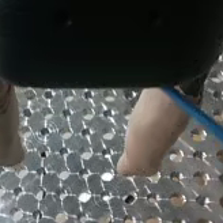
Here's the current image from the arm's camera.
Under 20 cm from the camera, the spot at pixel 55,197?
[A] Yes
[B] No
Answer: B
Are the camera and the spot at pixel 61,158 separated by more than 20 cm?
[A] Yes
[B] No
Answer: A
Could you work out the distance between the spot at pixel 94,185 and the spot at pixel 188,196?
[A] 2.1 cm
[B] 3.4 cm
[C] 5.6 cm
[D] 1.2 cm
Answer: C
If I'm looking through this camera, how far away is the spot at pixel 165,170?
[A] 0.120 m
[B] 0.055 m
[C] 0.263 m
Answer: C
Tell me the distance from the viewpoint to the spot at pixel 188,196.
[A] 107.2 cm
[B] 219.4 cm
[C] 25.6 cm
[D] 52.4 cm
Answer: C
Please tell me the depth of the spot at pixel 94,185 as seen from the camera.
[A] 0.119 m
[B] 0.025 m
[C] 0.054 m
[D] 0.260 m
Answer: D
